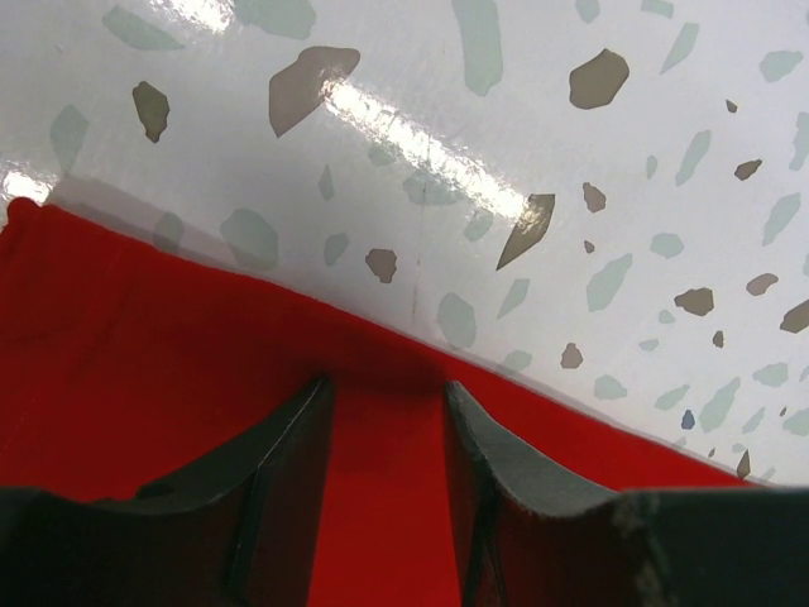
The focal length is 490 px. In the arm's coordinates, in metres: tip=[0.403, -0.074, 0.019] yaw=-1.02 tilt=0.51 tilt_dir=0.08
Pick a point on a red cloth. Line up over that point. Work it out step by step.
Red cloth: pixel (142, 354)
Spot straight below the gripper: (382, 382)
Gap right in the picture: about -0.064 m
Gap up in the picture: about 0.018 m
Picture right, in the arm's axes = (cos(yaw), sin(yaw)) = (cos(-1.02), sin(-1.02)) = (0.523, -0.852)
Picture up, in the arm's axes = (-sin(yaw), cos(yaw)) = (0.852, 0.523)
Move = gap right * picture right + gap up * picture up = -0.064 * (0.523, -0.852) + 0.018 * (0.852, 0.523) = (-0.018, 0.064) m
Target = tip + move = (0.403, -0.074) + (-0.018, 0.064) = (0.385, -0.010) m
Length of the move = sqrt((-0.018)^2 + 0.064^2) = 0.066 m
Lined up already (within 0.02 m)? 0.066 >= 0.02, so no
